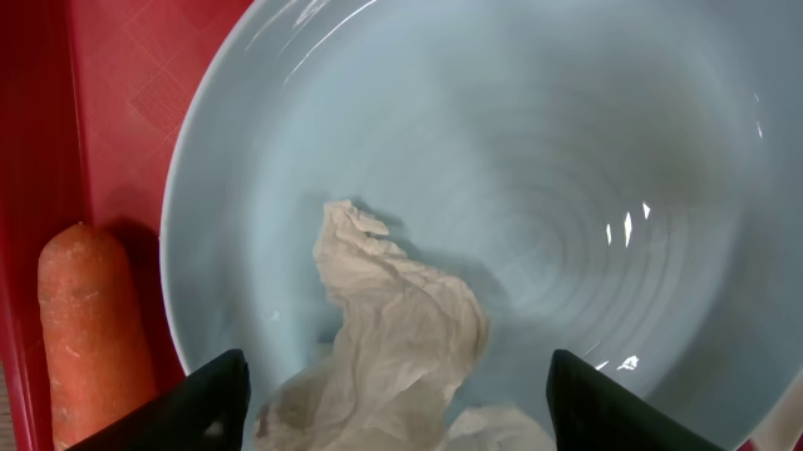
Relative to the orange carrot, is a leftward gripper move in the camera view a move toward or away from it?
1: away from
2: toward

2

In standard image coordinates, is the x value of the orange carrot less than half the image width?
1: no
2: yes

2

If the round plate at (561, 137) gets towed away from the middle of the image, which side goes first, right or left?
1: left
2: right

2

